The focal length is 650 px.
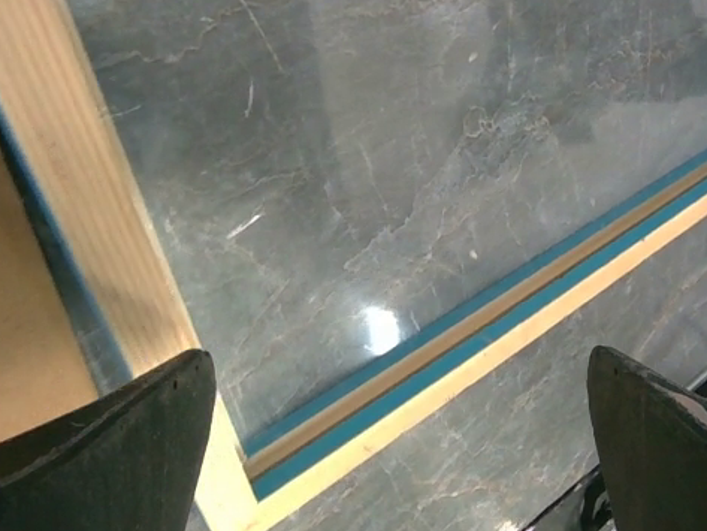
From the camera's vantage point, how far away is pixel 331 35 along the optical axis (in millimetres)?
169

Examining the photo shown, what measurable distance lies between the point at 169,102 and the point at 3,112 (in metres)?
0.040

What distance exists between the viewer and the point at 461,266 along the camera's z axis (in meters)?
0.242

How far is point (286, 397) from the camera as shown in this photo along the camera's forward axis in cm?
21.6

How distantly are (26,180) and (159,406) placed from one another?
0.190ft

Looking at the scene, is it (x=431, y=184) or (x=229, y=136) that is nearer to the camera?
(x=229, y=136)

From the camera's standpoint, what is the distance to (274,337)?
20.2 centimetres

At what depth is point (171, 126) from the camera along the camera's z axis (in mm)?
155

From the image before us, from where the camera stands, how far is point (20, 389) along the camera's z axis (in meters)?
0.158

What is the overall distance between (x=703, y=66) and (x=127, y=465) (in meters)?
0.294

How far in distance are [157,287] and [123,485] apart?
0.180 ft

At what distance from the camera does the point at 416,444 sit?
27.6 centimetres

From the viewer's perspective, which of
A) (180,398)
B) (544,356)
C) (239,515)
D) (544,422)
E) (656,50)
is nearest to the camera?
(180,398)

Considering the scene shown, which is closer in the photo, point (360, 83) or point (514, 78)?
point (360, 83)

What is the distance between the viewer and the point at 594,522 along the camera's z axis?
1.411ft

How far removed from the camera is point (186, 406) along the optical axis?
13.1 centimetres

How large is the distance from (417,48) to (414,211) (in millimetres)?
53

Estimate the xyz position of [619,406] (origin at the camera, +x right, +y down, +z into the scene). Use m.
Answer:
(0.052, 0.027, 0.121)

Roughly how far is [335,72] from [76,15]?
0.065 metres

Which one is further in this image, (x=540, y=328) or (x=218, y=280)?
(x=540, y=328)

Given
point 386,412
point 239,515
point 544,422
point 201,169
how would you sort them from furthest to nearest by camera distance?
point 544,422
point 386,412
point 239,515
point 201,169

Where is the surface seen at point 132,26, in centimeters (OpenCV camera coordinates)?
(-4.6, -5.0, 14.1)

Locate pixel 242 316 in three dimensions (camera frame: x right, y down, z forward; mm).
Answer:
(-32, 15, 191)
